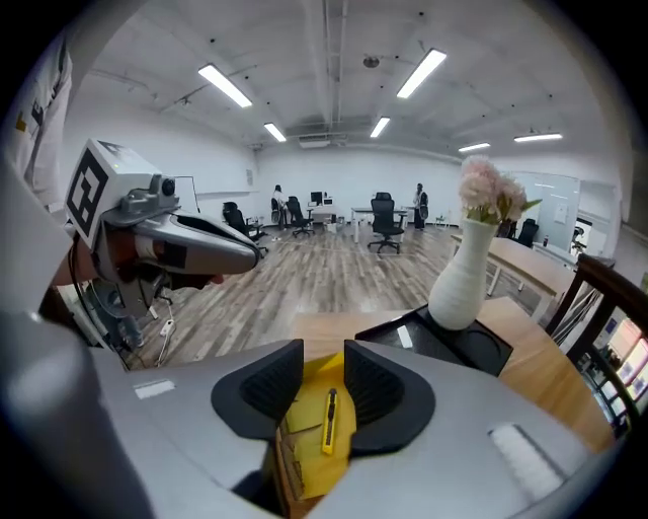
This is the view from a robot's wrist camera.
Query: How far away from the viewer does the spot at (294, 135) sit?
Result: 397.2 cm
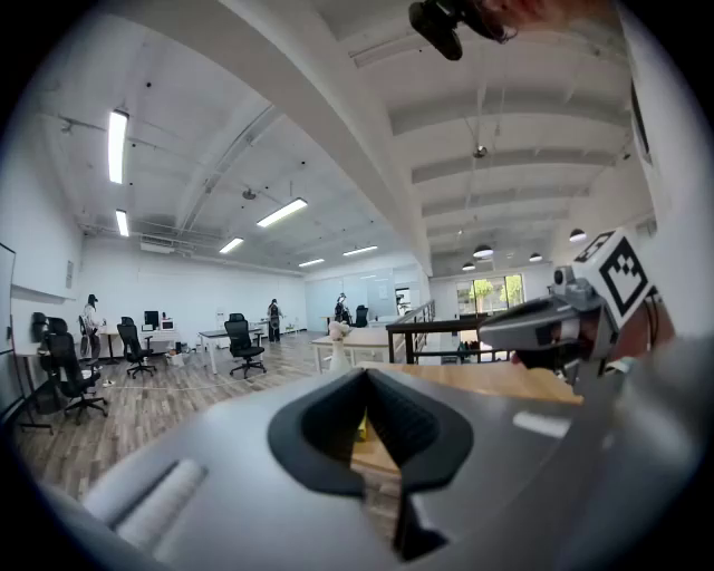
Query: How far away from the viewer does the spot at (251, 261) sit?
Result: 531.5 cm
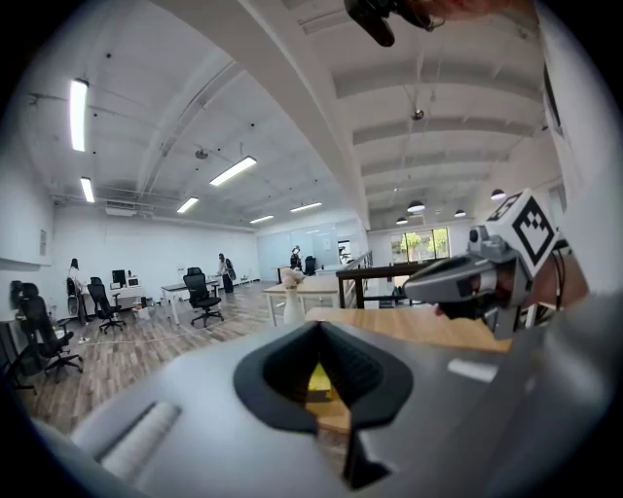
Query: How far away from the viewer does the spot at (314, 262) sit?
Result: 577.9 cm
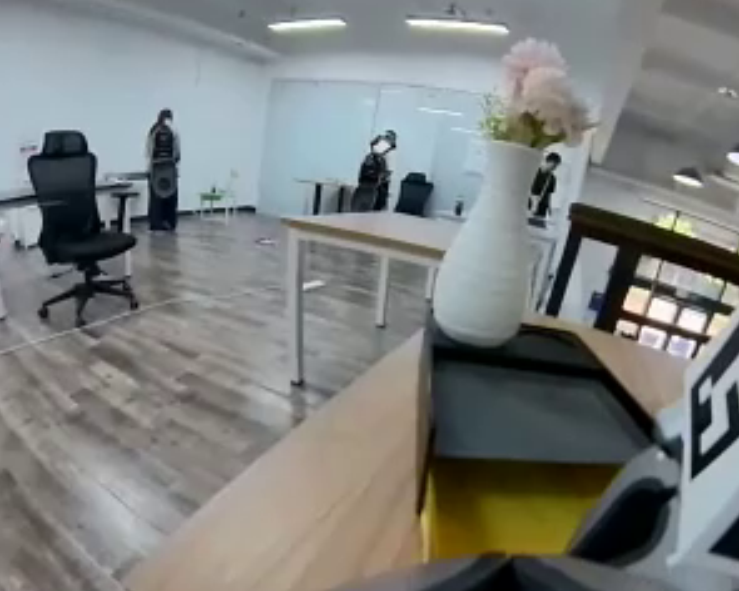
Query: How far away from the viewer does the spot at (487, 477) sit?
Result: 28.2 cm
